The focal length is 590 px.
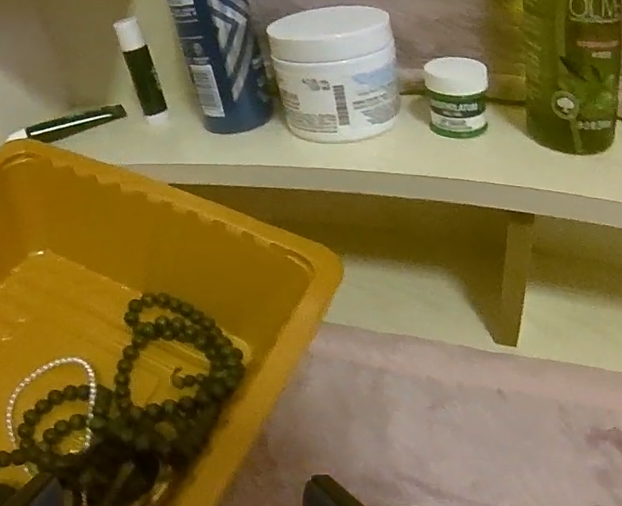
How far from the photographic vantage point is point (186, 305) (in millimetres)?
307

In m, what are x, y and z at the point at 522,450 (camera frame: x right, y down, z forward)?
(0.099, 0.084, 0.250)

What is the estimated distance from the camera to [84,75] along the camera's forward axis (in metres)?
0.405

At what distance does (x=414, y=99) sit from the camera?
321 mm

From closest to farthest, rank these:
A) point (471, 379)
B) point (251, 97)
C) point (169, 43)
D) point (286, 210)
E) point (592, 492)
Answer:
point (592, 492), point (471, 379), point (251, 97), point (169, 43), point (286, 210)

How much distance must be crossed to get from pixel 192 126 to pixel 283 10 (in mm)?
88

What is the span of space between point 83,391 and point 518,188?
22.2cm

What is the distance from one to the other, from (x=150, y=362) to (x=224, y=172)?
104 millimetres

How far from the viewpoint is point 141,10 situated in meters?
0.359

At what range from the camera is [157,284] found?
0.310m

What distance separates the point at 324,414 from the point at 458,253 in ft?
0.491

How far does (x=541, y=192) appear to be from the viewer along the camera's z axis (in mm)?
247

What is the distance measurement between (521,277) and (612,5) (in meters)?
0.137

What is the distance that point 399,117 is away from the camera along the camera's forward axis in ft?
1.013

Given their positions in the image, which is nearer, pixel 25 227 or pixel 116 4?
pixel 25 227

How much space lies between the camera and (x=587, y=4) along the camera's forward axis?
22.3cm

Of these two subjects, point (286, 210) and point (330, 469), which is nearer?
point (330, 469)

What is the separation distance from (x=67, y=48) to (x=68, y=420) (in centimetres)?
27.6

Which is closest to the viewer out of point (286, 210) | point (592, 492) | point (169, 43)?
point (592, 492)

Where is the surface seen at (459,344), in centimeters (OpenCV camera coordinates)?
(8.1, 4.6, 31.3)

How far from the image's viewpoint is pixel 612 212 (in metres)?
0.237

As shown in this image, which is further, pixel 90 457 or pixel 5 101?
pixel 5 101

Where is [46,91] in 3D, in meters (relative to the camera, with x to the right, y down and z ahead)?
(-0.187, -0.124, 0.401)
